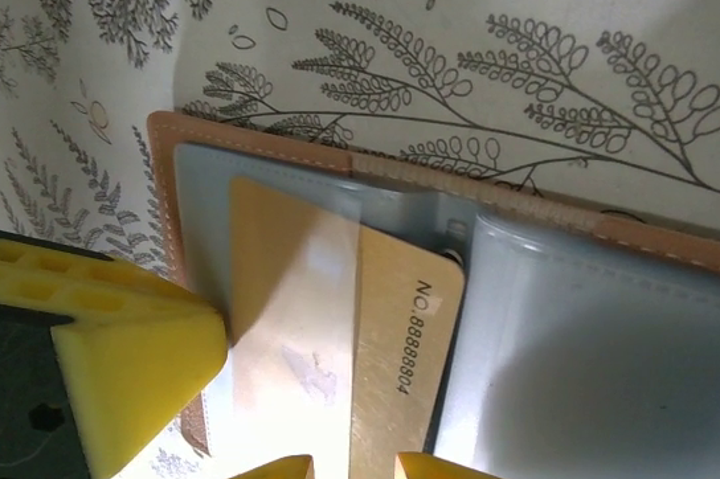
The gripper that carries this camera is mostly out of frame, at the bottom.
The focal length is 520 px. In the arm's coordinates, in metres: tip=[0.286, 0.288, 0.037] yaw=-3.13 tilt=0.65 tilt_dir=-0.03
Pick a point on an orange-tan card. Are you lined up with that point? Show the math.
Orange-tan card: pixel (405, 348)
Going straight down, the gripper lands at: (405, 427)
Gap right in the image ~ 0.000 m
Gap up in the image ~ 0.019 m
Image right, in the arm's axes = (cos(yaw), sin(yaw)) = (cos(-3.13), sin(-3.13)) = (-1.000, -0.012)
Image up, in the arm's axes = (-sin(yaw), cos(yaw)) = (0.012, -1.000)
Move = gap right * image right + gap up * image up = 0.000 * (-1.000, -0.012) + 0.019 * (0.012, -1.000) = (0.000, -0.019) m
Target = tip + move = (0.286, 0.288) + (0.000, -0.019) = (0.286, 0.269) m
Distance to move = sqrt(0.000**2 + (-0.019)**2) = 0.019 m
Lined up (within 0.02 m)? 0.019 < 0.02, so yes
